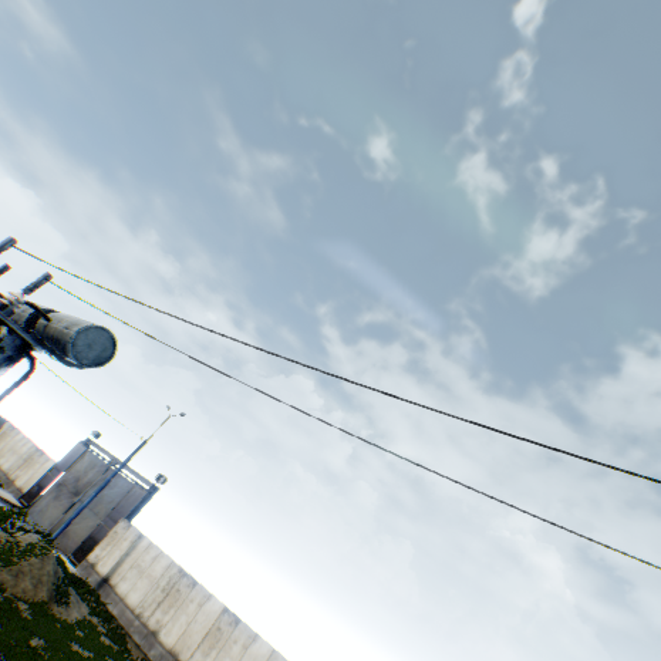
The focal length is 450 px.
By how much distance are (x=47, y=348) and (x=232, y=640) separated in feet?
59.2

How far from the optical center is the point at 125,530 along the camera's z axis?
28298mm

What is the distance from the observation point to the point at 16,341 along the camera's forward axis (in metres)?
8.24

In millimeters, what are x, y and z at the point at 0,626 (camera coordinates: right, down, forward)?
(-10691, 9799, 15319)

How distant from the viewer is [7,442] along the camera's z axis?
42197 mm

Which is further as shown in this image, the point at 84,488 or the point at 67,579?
the point at 84,488

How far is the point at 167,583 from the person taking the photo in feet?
79.3

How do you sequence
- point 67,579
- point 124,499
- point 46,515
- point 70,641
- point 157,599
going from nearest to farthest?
point 70,641
point 67,579
point 157,599
point 124,499
point 46,515

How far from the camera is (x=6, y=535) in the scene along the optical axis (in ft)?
69.2

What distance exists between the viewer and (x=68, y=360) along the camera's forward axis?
9012 mm

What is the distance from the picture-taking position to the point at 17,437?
139 feet

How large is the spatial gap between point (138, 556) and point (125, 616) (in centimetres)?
328

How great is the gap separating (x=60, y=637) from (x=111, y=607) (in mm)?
7868

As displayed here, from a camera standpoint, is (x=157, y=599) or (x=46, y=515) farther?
(x=46, y=515)

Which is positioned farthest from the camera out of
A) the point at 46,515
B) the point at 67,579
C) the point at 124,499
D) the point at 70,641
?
the point at 46,515

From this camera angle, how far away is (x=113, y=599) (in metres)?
24.8

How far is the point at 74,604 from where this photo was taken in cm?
2125

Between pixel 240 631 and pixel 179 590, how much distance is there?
4.78m

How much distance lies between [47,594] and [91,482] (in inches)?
568

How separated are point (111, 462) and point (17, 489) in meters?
8.51

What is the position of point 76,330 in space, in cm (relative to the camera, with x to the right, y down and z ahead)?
(-442, 8, 859)

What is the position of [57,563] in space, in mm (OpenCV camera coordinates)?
(-12335, 10826, 21377)
